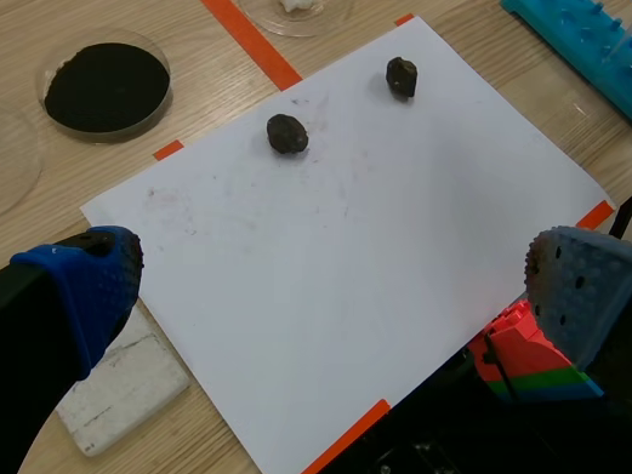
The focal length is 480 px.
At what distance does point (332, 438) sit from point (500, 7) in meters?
0.364

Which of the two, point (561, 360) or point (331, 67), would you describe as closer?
point (561, 360)

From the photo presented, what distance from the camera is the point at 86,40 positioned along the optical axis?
1.107ft

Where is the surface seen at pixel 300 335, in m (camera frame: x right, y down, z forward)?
(-0.009, 0.057, 0.275)

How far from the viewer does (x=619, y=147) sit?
1.192ft

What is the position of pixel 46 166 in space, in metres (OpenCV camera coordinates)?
(-0.171, -0.045, 0.295)

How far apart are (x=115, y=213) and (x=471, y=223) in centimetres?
22.8

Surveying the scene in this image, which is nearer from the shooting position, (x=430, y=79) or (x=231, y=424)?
(x=231, y=424)

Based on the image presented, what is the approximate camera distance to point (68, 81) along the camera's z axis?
320 mm

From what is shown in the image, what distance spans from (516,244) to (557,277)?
0.770 feet

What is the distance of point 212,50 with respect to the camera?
34.9 cm

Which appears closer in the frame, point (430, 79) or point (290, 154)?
point (290, 154)

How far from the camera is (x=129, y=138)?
0.311m

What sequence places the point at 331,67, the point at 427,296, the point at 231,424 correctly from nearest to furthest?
the point at 231,424 → the point at 427,296 → the point at 331,67

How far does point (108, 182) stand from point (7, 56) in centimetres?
12.7

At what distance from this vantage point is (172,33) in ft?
1.149

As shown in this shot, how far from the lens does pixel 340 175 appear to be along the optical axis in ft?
1.054

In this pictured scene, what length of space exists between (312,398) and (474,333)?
10.7 centimetres

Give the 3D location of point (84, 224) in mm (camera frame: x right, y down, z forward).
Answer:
(-141, -7, 284)

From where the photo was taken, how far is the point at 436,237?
12.32 inches

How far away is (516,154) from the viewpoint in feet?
1.140

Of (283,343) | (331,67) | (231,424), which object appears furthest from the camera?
(331,67)

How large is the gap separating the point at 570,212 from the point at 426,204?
10.3 cm
